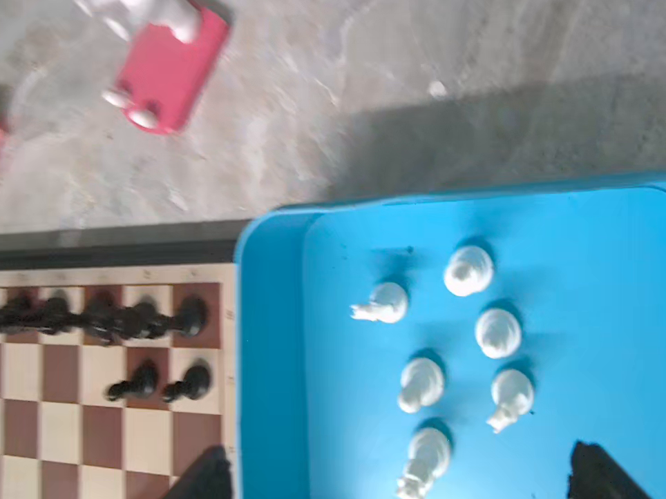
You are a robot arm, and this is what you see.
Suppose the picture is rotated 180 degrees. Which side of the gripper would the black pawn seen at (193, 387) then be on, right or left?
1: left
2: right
2: right
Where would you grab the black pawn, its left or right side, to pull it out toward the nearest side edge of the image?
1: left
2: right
1: left
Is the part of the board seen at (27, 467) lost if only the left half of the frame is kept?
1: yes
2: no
2: no
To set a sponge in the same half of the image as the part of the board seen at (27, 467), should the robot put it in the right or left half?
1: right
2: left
2: left
